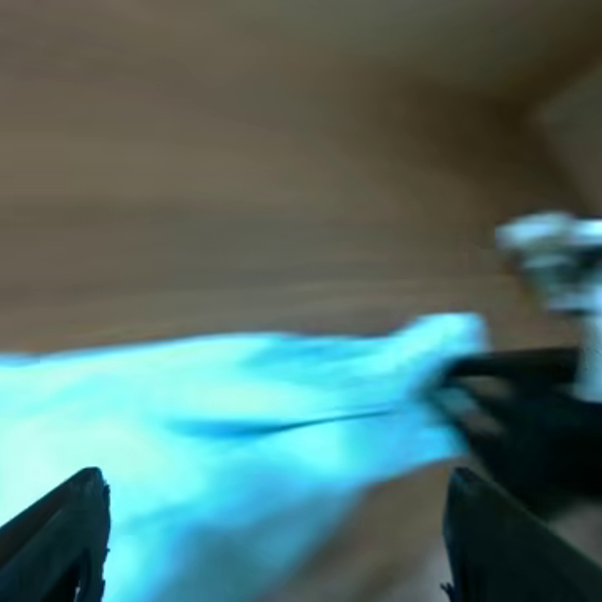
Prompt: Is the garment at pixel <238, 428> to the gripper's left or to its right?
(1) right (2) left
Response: 2

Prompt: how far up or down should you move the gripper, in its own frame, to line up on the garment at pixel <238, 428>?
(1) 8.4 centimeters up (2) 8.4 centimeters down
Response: 2

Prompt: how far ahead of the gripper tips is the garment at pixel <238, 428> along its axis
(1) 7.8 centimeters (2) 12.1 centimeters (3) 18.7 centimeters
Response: 2

